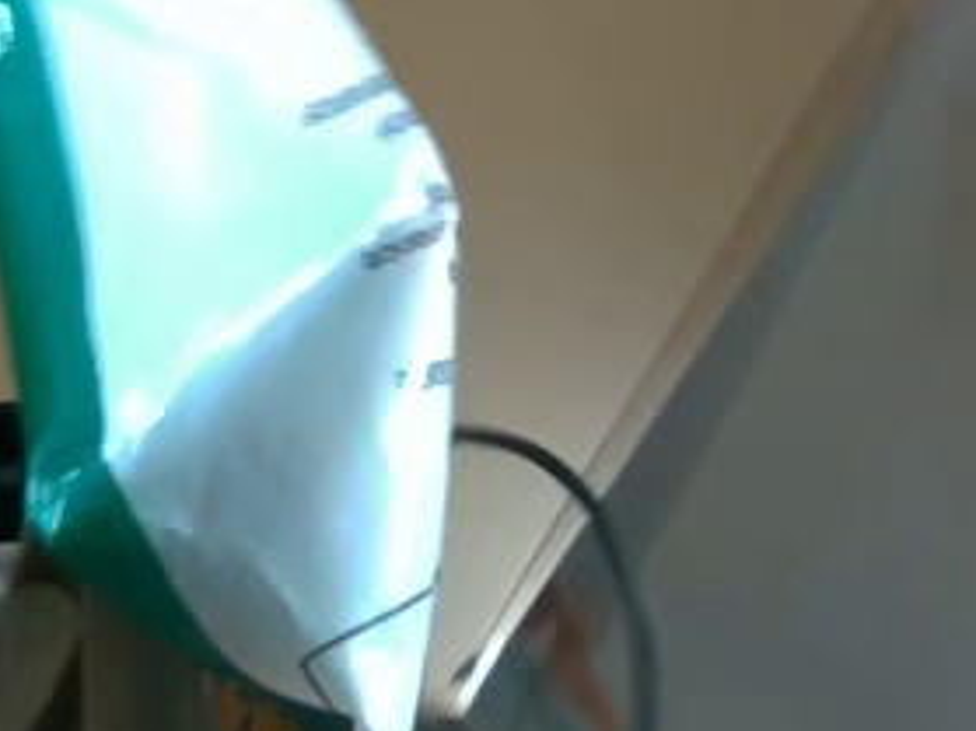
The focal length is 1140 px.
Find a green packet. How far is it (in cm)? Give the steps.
Pixel: (215, 183)
Edges: (3, 306), (456, 213)
Size in the image = √((456 - 3)² + (306 - 213)²) = 462 px
True size ≈ 3.4 cm
Depth = focal length × true size / size in the image = 1140 × 3.4 / 462 = 8.4 cm
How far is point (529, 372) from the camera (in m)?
0.829
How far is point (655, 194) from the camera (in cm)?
74.7
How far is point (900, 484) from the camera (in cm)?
207.5
